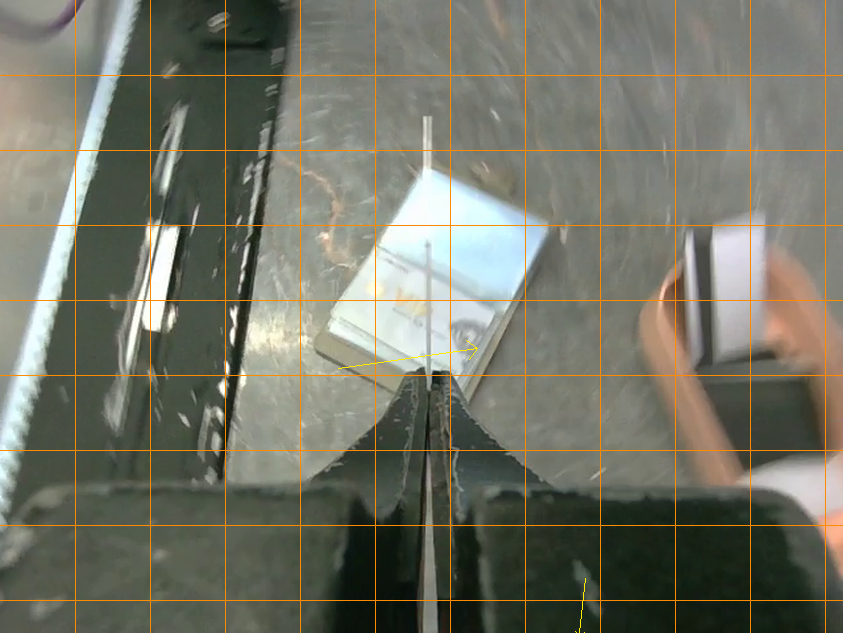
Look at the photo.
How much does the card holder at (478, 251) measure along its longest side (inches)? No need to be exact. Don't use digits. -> Six inches
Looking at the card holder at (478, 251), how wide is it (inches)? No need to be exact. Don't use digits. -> Four inches
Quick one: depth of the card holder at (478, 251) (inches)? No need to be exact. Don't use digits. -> Fifteen inches
